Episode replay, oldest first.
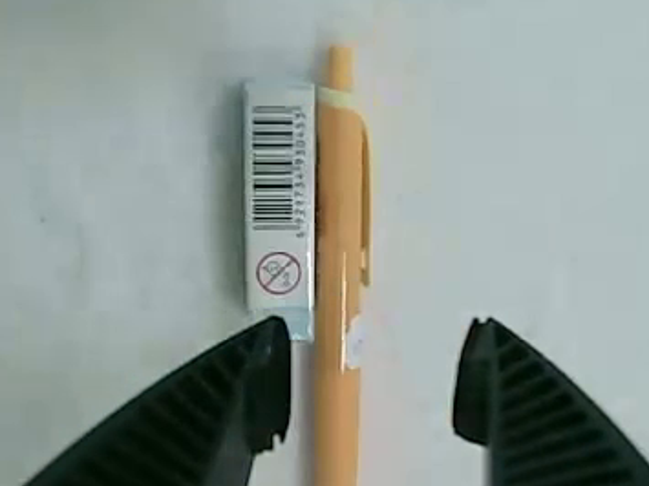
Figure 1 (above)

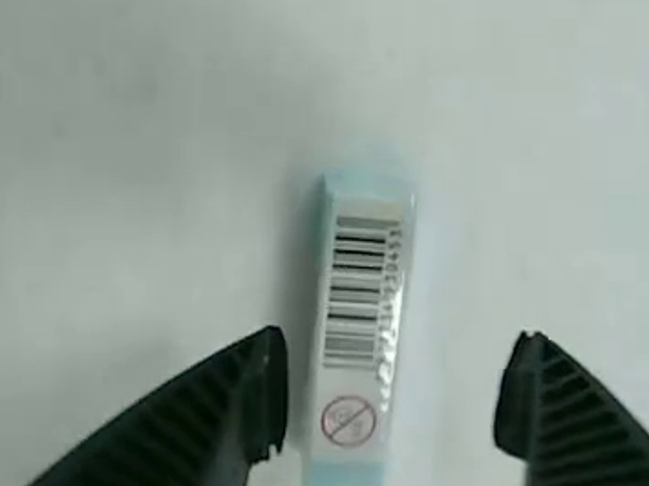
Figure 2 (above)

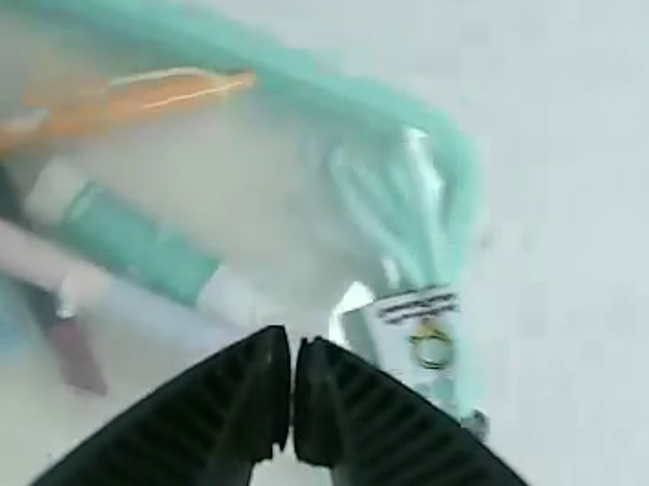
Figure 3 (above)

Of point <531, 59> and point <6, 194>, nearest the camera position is point <6, 194>.
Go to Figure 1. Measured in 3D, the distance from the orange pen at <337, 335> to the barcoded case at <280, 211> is 1.3 inches.
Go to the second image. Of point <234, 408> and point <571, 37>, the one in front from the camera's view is point <234, 408>.
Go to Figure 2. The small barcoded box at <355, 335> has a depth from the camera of 6.4 inches.
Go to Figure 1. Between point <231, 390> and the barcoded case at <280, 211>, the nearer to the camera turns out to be point <231, 390>.
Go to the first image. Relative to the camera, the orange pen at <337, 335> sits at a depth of 8.0 inches.
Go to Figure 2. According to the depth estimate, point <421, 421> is 7.1 inches from the camera.
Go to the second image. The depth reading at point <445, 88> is 6.2 inches.
